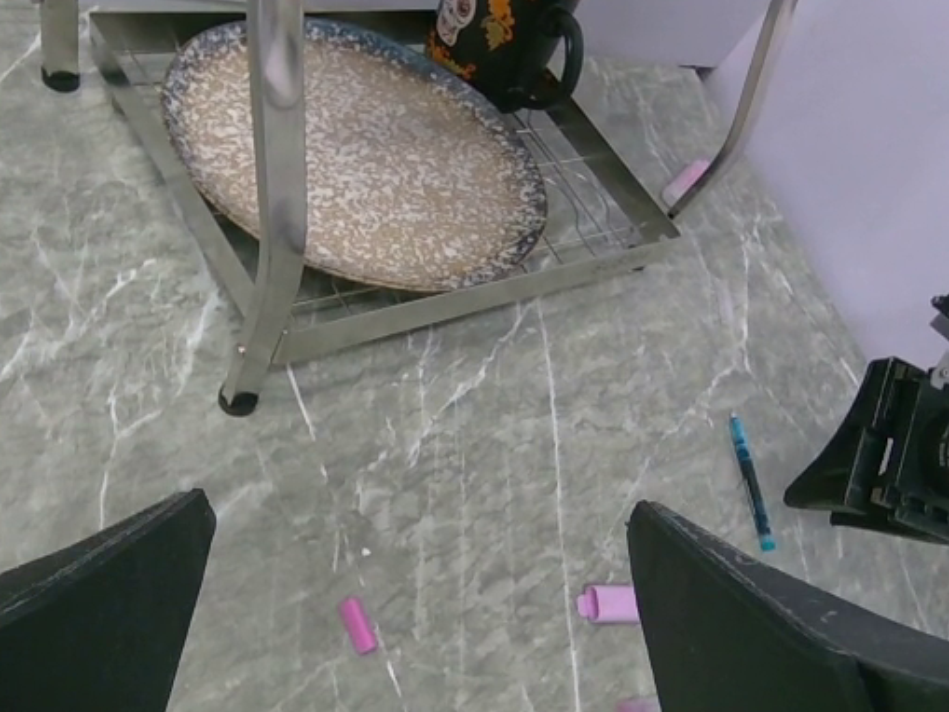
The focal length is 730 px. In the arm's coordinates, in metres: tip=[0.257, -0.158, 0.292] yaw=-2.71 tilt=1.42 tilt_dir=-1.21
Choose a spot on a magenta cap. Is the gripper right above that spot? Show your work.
Magenta cap: at (357, 619)
Where the gripper would land: (213, 707)
Error right in the image ≈ 0.070 m
Error up in the image ≈ 0.051 m
Image right, in the arm's axes = (cos(yaw), sin(yaw)) = (cos(-2.71), sin(-2.71)) = (-0.908, -0.418)
Image up, in the arm's axes = (-sin(yaw), cos(yaw)) = (0.418, -0.908)
Move = error right × image right + error up × image up = 0.070 × (-0.908, -0.418) + 0.051 × (0.418, -0.908) = (-0.042, -0.076) m
Goal = tip + move = (0.257, -0.158) + (-0.042, -0.076) = (0.215, -0.234) m
Distance to move = √((-0.042)² + (-0.076)²) = 0.087 m
Lined up (within 0.02 m)? 0.087 ≥ 0.02, so no
